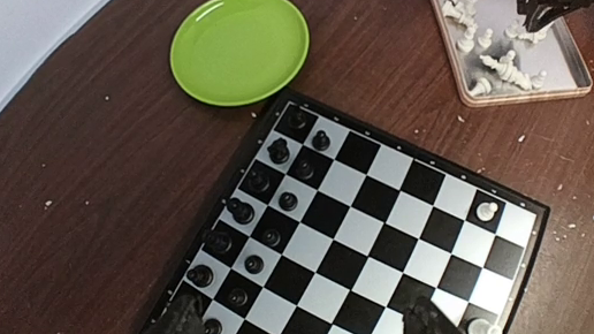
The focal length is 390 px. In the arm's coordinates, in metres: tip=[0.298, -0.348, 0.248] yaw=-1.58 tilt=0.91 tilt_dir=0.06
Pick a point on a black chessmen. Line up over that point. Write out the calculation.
Black chessmen: at (241, 211)
Going straight down, the gripper lands at: (326, 309)
Gap right in the image ~ -0.071 m
Gap up in the image ~ 0.080 m
Image right, in the arm's axes = (cos(yaw), sin(yaw)) = (cos(-1.58), sin(-1.58)) = (-0.009, -1.000)
Image up, in the arm's axes = (-sin(yaw), cos(yaw)) = (1.000, -0.009)
Move = gap right * image right + gap up * image up = -0.071 * (-0.009, -1.000) + 0.080 * (1.000, -0.009) = (0.081, 0.070) m
Target = tip + move = (0.298, -0.348) + (0.081, 0.070) = (0.379, -0.278) m
Distance to move = sqrt(0.081**2 + 0.070**2) = 0.107 m
Lined up to begin with (within 0.02 m)? 0.107 >= 0.02, so no
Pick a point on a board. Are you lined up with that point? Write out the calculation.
Board: at (382, 232)
Going straight down, the gripper lands at: (326, 309)
Gap right in the image ~ 0.047 m
Gap up in the image ~ 0.062 m
Image right, in the arm's axes = (cos(yaw), sin(yaw)) = (cos(-1.58), sin(-1.58)) = (-0.009, -1.000)
Image up, in the arm's axes = (-sin(yaw), cos(yaw)) = (1.000, -0.009)
Move = gap right * image right + gap up * image up = 0.047 * (-0.009, -1.000) + 0.062 * (1.000, -0.009) = (0.062, -0.048) m
Target = tip + move = (0.298, -0.348) + (0.062, -0.048) = (0.360, -0.396) m
Distance to move = sqrt(0.062**2 + (-0.048)**2) = 0.078 m
Lined up (within 0.02 m)? 0.078 >= 0.02, so no
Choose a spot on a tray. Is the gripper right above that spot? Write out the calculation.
Tray: at (556, 55)
Going straight down, the gripper lands at: (326, 309)
Gap right in the image ~ 0.278 m
Gap up in the image ~ 0.246 m
Image right, in the arm's axes = (cos(yaw), sin(yaw)) = (cos(-1.58), sin(-1.58)) = (-0.009, -1.000)
Image up, in the arm's axes = (-sin(yaw), cos(yaw)) = (1.000, -0.009)
Move = gap right * image right + gap up * image up = 0.278 * (-0.009, -1.000) + 0.246 * (1.000, -0.009) = (0.243, -0.280) m
Target = tip + move = (0.298, -0.348) + (0.243, -0.280) = (0.541, -0.628) m
Distance to move = sqrt(0.243**2 + (-0.280)**2) = 0.371 m
Lined up (within 0.02 m)? 0.371 >= 0.02, so no
